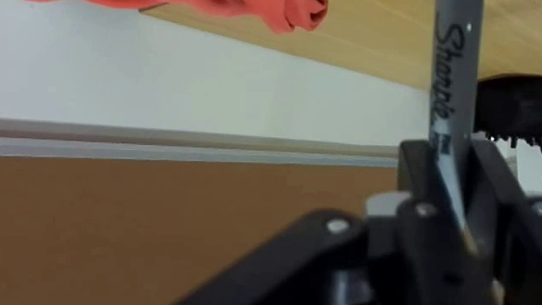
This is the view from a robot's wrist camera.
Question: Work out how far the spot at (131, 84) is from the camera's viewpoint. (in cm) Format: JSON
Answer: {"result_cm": 85.0}

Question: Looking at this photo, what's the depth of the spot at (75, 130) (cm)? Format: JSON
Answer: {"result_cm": 77.8}

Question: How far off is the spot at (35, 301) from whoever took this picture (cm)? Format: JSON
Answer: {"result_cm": 71.9}

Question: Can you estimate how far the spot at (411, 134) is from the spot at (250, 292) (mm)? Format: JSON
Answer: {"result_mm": 1443}

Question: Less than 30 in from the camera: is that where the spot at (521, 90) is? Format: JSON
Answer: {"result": false}

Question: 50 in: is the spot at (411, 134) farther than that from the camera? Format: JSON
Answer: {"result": true}

